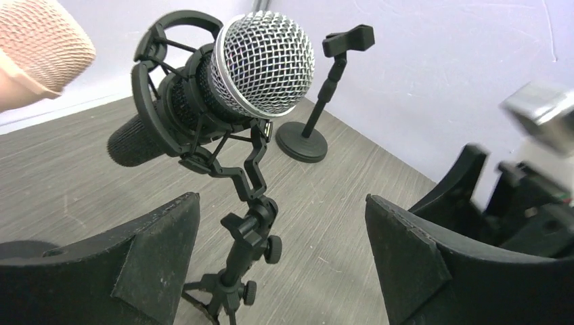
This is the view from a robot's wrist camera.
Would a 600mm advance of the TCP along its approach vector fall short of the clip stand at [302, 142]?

No

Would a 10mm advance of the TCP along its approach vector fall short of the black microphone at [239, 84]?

Yes

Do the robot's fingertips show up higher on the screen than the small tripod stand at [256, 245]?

Yes

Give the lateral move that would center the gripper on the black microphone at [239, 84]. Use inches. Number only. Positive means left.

0.7

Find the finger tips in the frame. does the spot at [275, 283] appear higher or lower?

Lower

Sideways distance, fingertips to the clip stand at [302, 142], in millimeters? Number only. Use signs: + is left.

-33

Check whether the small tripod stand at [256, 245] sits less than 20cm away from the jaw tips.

Yes

